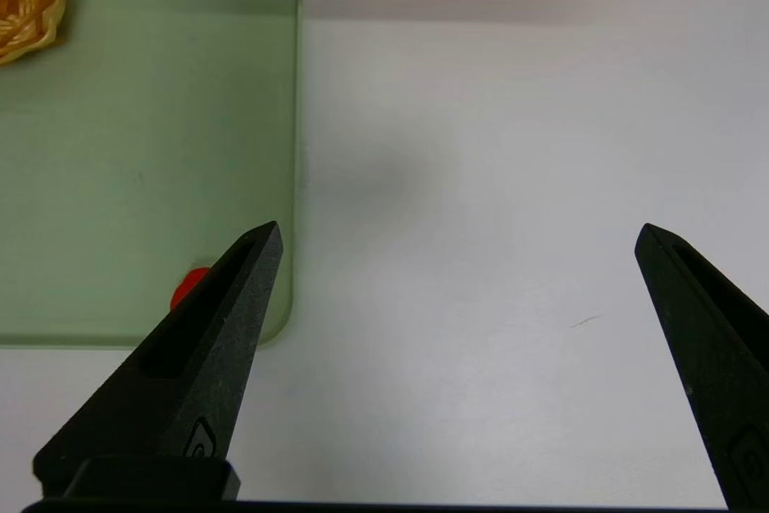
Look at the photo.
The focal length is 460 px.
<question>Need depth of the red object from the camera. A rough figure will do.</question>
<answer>29 centimeters</answer>
